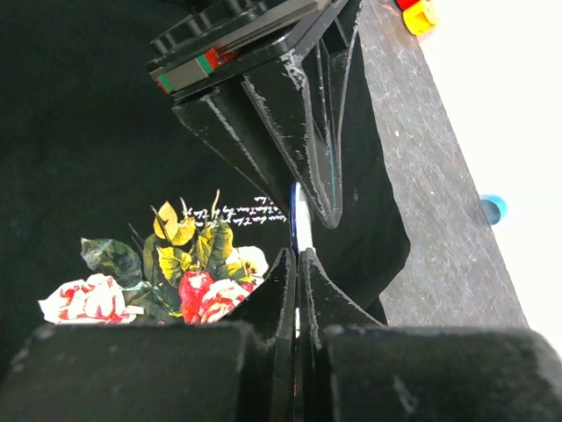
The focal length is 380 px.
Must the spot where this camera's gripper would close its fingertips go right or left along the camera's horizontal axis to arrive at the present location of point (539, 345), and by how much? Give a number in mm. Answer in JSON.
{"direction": "right", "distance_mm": 16}

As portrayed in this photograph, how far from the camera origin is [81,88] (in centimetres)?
28.5

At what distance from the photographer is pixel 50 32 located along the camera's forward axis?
281mm

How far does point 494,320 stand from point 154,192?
0.52m

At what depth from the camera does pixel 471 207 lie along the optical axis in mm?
573

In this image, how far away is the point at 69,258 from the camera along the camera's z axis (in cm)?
26.1

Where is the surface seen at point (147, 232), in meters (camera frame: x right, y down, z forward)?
(-0.101, 0.016, 0.293)

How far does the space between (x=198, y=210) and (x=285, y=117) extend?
7.68 inches

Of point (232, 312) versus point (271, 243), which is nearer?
point (232, 312)

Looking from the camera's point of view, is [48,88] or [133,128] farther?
[133,128]

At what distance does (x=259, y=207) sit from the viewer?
0.35 meters

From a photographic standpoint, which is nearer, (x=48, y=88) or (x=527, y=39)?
(x=48, y=88)

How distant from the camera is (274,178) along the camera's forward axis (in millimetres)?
166

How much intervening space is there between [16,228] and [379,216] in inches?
13.41

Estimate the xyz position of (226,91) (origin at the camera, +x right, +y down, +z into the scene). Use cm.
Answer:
(-2.0, -4.6, 14.7)

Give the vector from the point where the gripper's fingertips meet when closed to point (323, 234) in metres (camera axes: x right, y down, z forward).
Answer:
(0.038, 0.007, 0.241)

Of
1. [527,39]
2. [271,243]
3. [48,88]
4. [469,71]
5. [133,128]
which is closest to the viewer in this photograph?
[48,88]

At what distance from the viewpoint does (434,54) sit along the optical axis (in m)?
0.59

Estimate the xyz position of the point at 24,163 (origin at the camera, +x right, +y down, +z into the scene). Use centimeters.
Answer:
(-16.8, -3.1, 25.6)

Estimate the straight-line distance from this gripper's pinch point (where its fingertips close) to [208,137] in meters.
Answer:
0.06

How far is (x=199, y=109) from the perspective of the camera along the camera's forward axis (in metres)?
0.15

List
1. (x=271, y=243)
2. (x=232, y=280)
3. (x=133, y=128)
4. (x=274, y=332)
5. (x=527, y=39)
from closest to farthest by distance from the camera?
(x=274, y=332) < (x=133, y=128) < (x=232, y=280) < (x=271, y=243) < (x=527, y=39)

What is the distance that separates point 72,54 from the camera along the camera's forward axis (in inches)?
11.26

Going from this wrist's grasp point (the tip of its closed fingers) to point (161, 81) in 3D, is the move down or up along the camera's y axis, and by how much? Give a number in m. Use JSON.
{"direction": "up", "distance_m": 0.068}

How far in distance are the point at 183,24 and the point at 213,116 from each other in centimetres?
3.5

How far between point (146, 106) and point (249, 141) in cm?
18.8

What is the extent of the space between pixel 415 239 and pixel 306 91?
1.281ft
